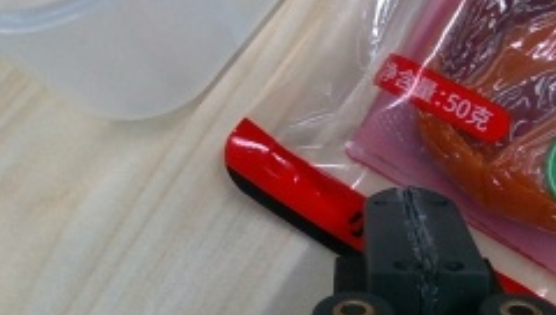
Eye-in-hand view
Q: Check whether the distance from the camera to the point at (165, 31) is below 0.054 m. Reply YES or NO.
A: NO
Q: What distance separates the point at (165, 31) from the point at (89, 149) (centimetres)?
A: 4.7 cm
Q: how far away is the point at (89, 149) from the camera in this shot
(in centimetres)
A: 13.2 cm
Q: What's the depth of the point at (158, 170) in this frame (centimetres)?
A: 12.7 cm
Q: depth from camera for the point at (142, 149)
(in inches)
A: 5.1 in
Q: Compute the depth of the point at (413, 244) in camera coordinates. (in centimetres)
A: 7.7 cm
